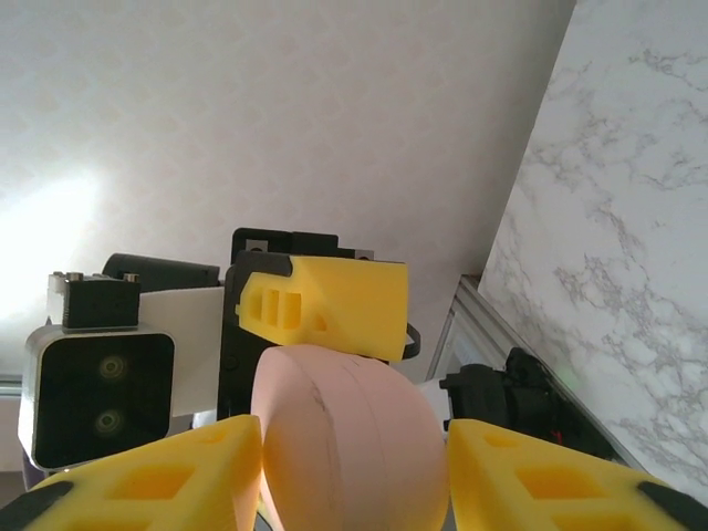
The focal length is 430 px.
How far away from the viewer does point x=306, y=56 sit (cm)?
Roughly 60.8 centimetres.
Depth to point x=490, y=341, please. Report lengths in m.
0.698 metres.
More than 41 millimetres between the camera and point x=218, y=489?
yep
